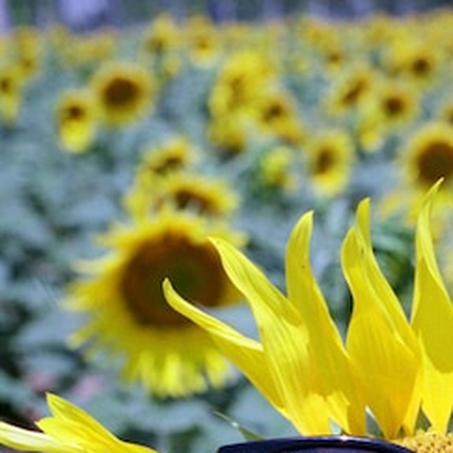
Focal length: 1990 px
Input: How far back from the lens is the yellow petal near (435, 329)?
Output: Depth: 683 millimetres.
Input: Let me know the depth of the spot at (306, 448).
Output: It's roughly 630 millimetres from the lens.
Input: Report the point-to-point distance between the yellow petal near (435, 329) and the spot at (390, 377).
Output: Best guess: 23 millimetres.
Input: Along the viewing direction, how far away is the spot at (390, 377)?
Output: It's about 680 millimetres away.
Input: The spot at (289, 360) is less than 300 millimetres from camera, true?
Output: No.
